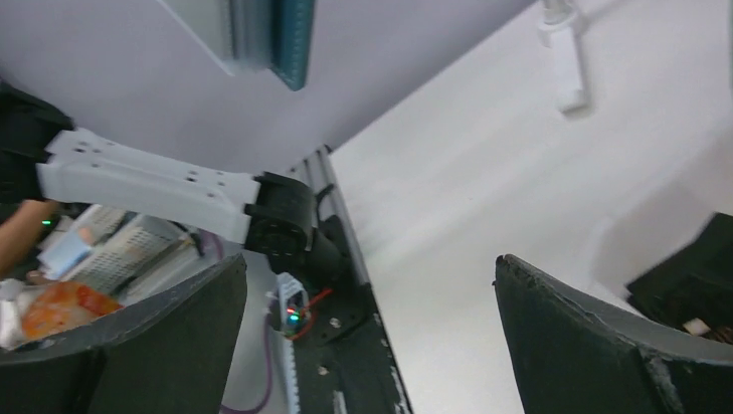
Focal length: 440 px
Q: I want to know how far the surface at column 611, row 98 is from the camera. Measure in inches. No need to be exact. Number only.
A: 19
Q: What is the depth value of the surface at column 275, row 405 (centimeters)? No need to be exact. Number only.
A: 47
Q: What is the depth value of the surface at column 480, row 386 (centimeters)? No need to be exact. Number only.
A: 36
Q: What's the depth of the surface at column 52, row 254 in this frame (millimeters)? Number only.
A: 920
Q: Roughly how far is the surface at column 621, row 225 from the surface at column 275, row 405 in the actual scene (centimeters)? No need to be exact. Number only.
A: 39
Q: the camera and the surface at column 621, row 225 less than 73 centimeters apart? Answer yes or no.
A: yes
